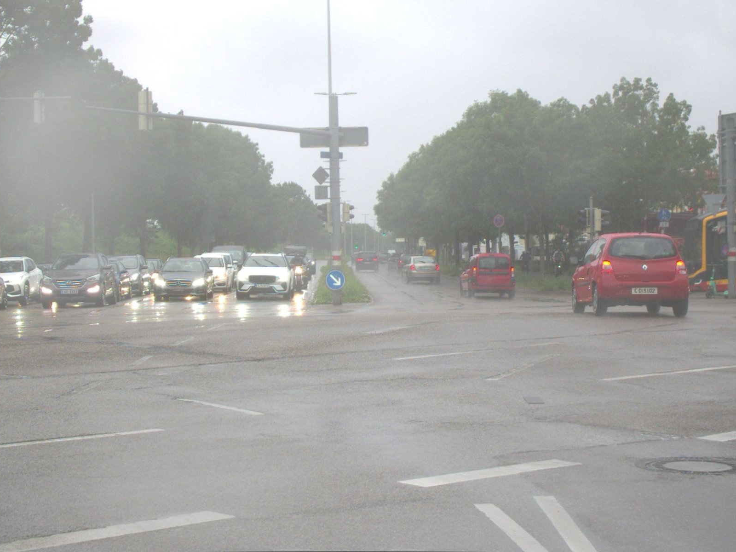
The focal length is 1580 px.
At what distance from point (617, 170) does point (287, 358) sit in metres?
53.8

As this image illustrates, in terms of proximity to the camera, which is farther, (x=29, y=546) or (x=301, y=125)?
(x=301, y=125)

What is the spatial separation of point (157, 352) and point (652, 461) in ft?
32.5

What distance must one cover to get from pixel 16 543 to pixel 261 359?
1124cm

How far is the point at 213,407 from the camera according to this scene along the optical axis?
46.1ft

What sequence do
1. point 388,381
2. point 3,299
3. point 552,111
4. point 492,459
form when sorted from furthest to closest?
point 552,111 > point 388,381 > point 492,459 > point 3,299

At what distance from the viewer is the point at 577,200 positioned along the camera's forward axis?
70.1m

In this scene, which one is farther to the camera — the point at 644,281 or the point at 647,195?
the point at 647,195

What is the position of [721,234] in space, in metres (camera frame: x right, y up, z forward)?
(12.47, 1.44, 55.81)

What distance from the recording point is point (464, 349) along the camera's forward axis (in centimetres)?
1978

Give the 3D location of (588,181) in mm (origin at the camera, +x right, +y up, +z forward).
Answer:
(9621, 4131, 69144)

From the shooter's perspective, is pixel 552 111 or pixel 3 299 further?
pixel 552 111

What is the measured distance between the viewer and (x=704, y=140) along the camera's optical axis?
75.5 meters

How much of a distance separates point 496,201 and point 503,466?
6911cm

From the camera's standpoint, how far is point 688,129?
2981 inches

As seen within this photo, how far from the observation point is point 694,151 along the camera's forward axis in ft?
257

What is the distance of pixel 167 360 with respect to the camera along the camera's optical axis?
18.3 metres

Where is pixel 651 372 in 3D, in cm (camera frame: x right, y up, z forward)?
(305, -103, 1704)

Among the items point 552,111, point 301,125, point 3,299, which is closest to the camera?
point 3,299

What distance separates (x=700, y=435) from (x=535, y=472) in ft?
7.57

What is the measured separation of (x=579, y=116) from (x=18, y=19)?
1008 inches

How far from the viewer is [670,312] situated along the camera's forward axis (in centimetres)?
2660

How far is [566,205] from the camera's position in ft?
232
